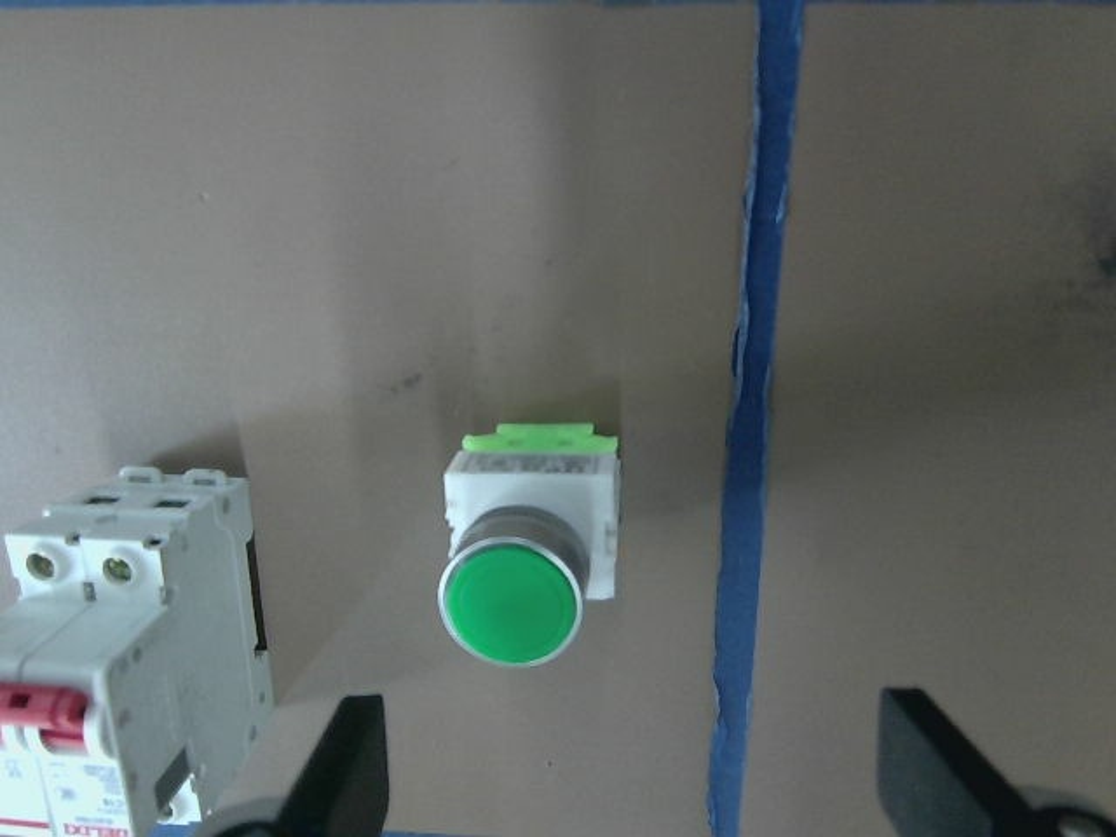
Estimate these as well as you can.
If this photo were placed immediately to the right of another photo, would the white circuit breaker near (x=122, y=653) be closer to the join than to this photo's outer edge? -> Yes.
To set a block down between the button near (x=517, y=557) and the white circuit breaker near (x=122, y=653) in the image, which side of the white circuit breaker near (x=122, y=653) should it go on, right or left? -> Right.
